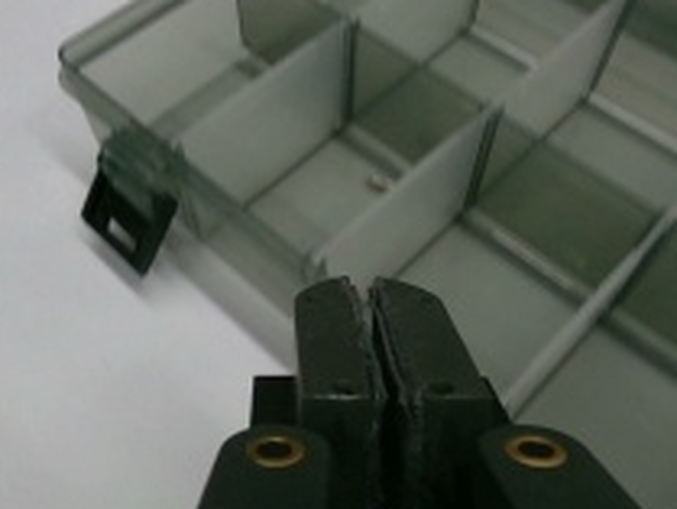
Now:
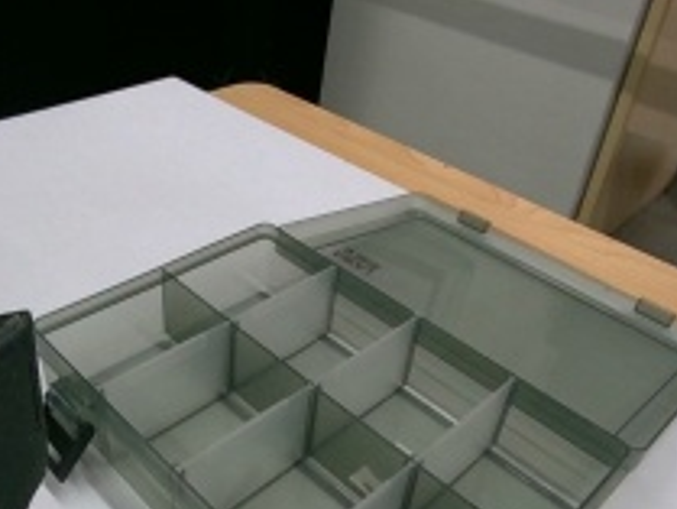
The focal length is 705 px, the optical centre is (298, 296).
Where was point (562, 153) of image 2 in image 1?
out of view
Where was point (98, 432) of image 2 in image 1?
[182, 204]
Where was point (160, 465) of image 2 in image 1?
[285, 253]
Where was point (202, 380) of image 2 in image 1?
[311, 113]
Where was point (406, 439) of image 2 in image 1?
[602, 173]
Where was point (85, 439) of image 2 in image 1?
[166, 215]
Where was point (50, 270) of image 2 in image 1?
out of view
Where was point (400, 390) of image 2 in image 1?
[584, 103]
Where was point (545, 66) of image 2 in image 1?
out of view
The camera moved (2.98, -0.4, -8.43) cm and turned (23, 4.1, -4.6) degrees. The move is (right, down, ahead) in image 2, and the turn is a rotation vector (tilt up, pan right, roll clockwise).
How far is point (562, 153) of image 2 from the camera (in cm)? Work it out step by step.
Same point in image 1: out of view, so can't triangulate
Depth ≈ 143.3 cm
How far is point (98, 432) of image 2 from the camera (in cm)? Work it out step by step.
Same point in image 1: (182, 204)
Lens distortion: small
With the camera's turn undone = (182, 204) rotated by (-23, -4.1, 4.6) degrees = (121, 481)
Disparity in y = 481 - 432 = 49 px
Pixels from centre = 481 - 296 = 185 px
Depth = (focal length * move down - pixels from centre * move ahead) / disparity = (705 * (-0.4) - 185 * (-8.43)) / 49 = (-282 - (-1559.55)) / 49 = 1277.55 / 49 = 26.1 cm
